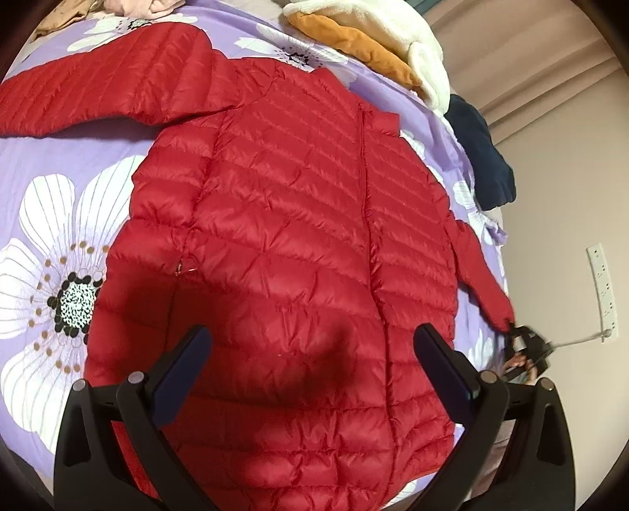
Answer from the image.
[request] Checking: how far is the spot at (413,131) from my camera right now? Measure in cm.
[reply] The camera is 50.8 centimeters from the spot at (413,131).
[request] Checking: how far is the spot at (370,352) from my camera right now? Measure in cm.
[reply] The camera is 18.8 centimeters from the spot at (370,352).
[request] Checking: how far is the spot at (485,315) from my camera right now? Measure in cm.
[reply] The camera is 44.3 centimeters from the spot at (485,315).
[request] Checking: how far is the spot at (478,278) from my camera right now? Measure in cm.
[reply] The camera is 43.1 centimeters from the spot at (478,278).
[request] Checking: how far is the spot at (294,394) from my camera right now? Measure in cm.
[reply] The camera is 14.9 centimeters from the spot at (294,394).
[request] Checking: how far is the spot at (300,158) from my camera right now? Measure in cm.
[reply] The camera is 23.8 centimeters from the spot at (300,158).
